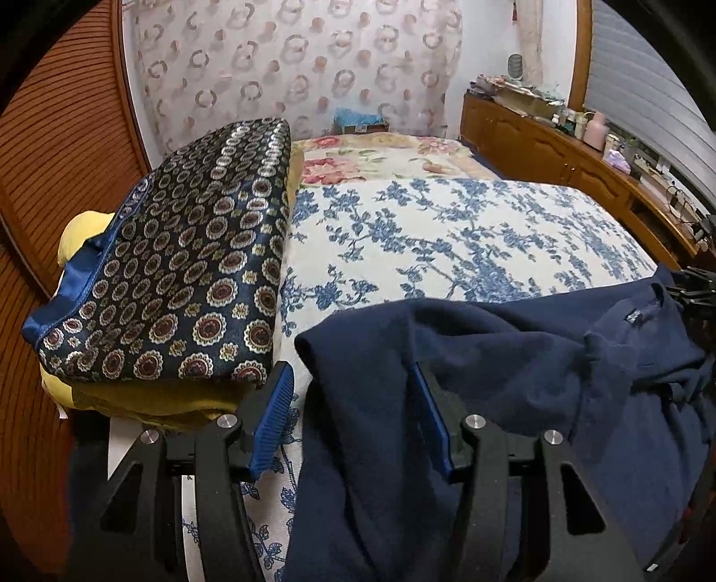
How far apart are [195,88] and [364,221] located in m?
1.95

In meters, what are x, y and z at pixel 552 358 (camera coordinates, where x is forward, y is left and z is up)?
(0.119, -0.109, -0.031)

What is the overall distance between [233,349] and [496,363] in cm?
12.2

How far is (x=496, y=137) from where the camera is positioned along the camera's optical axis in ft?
4.77

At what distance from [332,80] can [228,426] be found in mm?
2024

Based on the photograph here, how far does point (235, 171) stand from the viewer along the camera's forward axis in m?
0.19

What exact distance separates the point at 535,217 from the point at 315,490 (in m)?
0.34

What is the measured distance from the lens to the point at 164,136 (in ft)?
4.49

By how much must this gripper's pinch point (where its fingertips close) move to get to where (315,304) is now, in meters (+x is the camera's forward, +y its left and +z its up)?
(0.056, 0.024, 0.033)

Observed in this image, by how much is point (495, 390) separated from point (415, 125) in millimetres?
2124

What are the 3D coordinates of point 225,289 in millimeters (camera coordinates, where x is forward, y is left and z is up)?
(120, 58, 5)

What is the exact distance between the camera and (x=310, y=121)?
1.60 metres

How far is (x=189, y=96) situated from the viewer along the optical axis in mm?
1226

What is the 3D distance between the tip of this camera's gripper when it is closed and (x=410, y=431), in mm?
40

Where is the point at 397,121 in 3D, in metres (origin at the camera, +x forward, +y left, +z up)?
(1.684, -0.336, 1.297)

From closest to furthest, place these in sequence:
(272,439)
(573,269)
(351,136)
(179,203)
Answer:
1. (272,439)
2. (179,203)
3. (573,269)
4. (351,136)

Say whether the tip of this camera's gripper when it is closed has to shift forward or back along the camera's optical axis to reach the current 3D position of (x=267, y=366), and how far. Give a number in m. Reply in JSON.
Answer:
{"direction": "back", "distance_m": 0.019}

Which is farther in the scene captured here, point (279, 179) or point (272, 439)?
point (279, 179)

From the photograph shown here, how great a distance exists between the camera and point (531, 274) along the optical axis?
0.20 m

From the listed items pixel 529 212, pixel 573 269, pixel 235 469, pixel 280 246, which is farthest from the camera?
pixel 529 212

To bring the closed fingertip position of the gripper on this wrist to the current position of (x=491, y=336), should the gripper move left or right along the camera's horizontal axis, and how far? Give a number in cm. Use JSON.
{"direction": "right", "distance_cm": 7.2}

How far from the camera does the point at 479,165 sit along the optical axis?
1052 millimetres

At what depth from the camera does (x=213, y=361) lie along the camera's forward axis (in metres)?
0.10

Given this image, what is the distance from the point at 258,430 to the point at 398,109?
2119 mm

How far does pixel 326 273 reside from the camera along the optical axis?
20.4 cm

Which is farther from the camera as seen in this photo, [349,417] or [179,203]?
[179,203]

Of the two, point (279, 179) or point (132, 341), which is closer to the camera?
point (132, 341)
